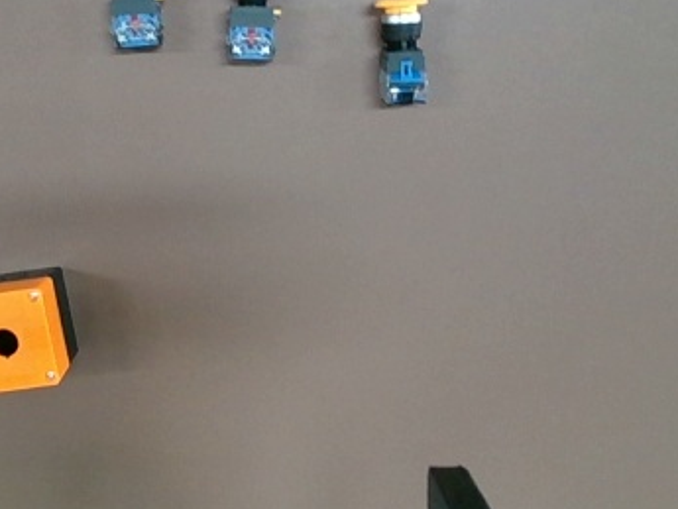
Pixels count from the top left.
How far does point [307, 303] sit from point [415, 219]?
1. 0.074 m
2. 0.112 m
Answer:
2. 0.112 m
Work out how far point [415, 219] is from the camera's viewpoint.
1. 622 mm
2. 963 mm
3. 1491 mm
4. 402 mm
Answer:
1. 622 mm
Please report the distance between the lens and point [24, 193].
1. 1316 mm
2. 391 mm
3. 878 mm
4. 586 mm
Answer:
4. 586 mm
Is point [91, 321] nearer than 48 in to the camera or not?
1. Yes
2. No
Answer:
1. Yes
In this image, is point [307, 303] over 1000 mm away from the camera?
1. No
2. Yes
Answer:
1. No
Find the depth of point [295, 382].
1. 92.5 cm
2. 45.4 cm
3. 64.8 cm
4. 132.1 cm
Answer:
3. 64.8 cm
